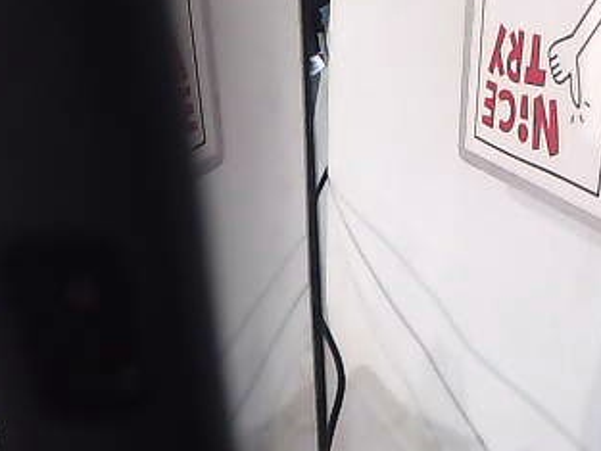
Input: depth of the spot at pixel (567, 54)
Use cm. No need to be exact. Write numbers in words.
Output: twenty-six centimetres
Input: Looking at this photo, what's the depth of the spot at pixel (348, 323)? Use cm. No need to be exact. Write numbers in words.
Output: fifty-three centimetres
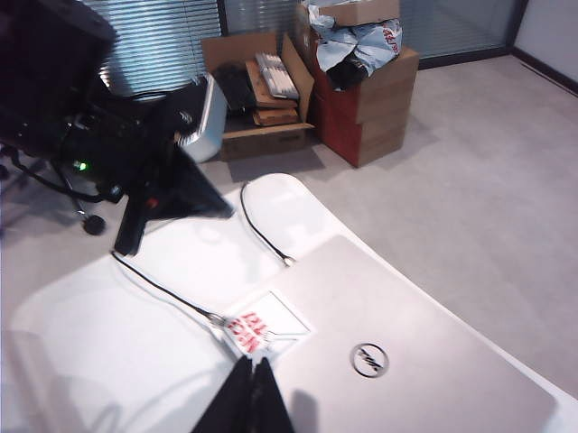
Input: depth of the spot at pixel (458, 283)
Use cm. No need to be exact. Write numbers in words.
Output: one hundred thirty-nine centimetres
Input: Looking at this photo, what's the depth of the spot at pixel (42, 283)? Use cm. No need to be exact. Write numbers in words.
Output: one hundred thirty-seven centimetres
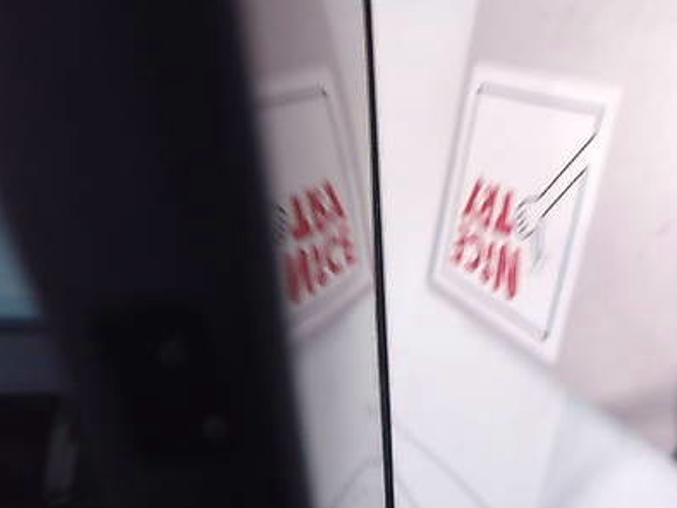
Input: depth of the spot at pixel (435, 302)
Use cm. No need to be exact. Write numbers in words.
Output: thirty-seven centimetres
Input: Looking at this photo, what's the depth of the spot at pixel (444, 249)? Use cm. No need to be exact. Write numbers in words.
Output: thirty-three centimetres
